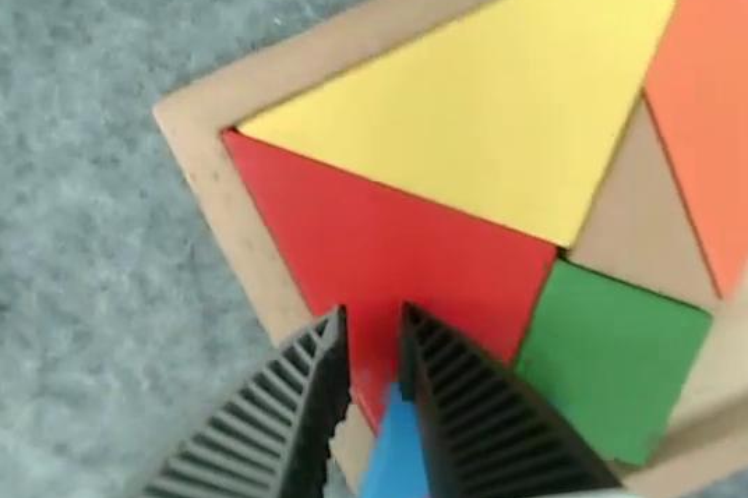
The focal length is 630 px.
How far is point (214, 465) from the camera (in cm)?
8.5
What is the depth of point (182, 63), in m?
0.119
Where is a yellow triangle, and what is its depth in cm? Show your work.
Location: (510, 109)
Endpoints: (471, 13), (577, 236)
Span in the image = sqrt((577 - 471)**2 + (236 - 13)**2) = 247 px
Physical span ~ 4.5 cm
Depth = focal length * physical span / span in the image = 630 * 4.5 / 247 = 11.5 cm
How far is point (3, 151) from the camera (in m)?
0.121
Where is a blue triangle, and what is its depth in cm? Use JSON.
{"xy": [391, 465], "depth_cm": 12.4}
